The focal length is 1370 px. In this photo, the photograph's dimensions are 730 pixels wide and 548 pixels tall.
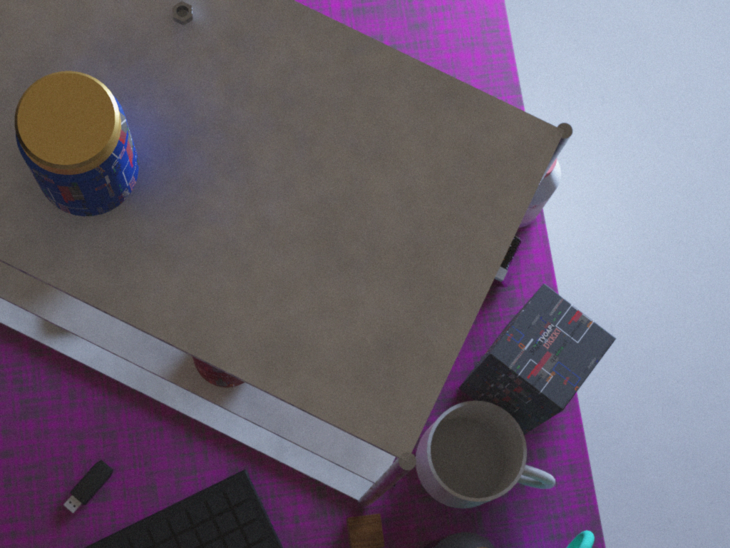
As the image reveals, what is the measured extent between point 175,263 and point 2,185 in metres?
0.124

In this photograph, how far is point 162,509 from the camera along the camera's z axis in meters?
1.251

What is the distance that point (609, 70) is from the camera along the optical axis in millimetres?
2213

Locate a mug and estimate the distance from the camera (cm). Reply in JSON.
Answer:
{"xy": [475, 456], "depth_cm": 129.0}

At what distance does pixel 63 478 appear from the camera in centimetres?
126.4

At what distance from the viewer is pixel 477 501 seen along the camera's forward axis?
1.186 metres

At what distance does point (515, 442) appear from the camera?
4.040ft

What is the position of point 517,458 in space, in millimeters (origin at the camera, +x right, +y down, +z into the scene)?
(137, 165, 1227)

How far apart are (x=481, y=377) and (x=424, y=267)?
33.7 cm

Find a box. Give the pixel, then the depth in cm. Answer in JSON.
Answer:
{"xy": [539, 359], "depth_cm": 112.0}

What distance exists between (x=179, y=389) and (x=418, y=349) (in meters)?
0.457

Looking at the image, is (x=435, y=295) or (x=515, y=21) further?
(x=515, y=21)

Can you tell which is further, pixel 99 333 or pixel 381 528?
pixel 381 528

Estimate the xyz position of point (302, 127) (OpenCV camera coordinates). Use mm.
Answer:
(-41, -97, 907)

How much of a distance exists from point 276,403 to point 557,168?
0.363 metres

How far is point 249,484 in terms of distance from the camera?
4.133 feet

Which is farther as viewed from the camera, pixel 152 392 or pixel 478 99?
pixel 152 392

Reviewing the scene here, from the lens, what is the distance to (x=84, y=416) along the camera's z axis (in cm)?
127.8

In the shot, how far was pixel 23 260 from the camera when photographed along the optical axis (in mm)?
875
